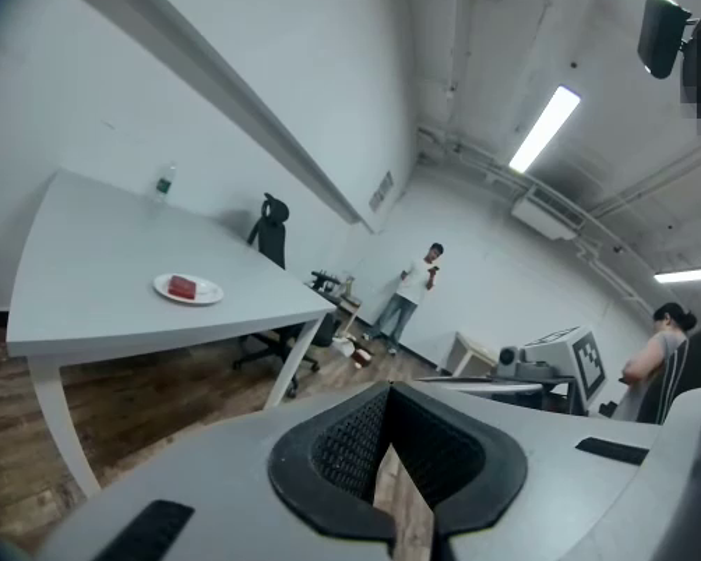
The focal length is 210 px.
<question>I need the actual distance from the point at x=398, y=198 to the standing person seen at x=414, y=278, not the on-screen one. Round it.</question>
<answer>around 1.5 metres</answer>
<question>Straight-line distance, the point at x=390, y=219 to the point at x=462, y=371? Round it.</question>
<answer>around 2.8 metres</answer>
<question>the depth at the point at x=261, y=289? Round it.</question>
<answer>around 0.7 metres</answer>
